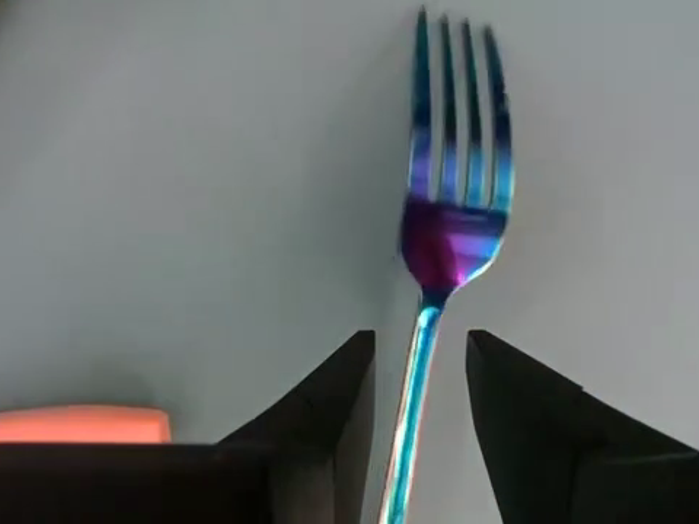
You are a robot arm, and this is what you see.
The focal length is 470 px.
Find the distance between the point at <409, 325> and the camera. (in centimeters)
Estimated at 13.4 centimetres.
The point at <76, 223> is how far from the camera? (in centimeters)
Depth: 11.4 centimetres.
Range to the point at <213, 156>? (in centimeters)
It's 11.7 centimetres away.
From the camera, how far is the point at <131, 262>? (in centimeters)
11.8 centimetres from the camera.
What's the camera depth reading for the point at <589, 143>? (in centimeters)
I'd say 13.3 centimetres.
